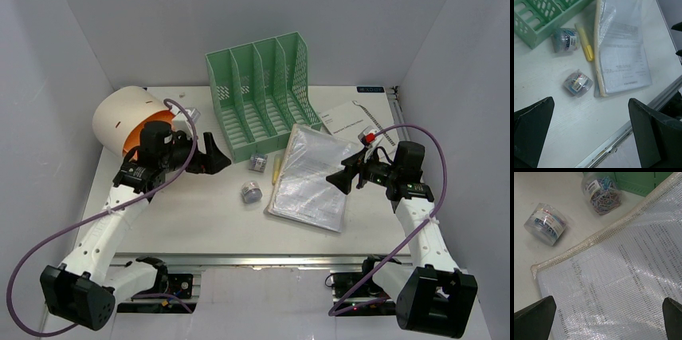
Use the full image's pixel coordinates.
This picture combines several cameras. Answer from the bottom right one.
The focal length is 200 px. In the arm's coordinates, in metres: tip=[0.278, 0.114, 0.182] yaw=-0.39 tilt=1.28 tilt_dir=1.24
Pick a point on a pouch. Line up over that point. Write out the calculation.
Pouch: pixel (668, 287)
Going straight down, the gripper lands at: (630, 331)
Offset right in the picture ≈ 0.058 m
Offset up in the picture ≈ 0.059 m
Picture right, in the arm's axes = (cos(yaw), sin(yaw)) = (cos(-0.39), sin(-0.39)) = (0.925, -0.380)
Picture up, in the arm's axes = (-sin(yaw), cos(yaw)) = (0.380, 0.925)
Move = offset right * picture right + offset up * picture up = 0.058 * (0.925, -0.380) + 0.059 * (0.380, 0.925) = (0.076, 0.033) m
New position = tip + move = (0.278, 0.114) + (0.076, 0.033) = (0.354, 0.147) m
Distance to move = sqrt(0.076^2 + 0.033^2) = 0.083 m
Lined up before moving (within 0.02 m)? 0.083 >= 0.02, so no
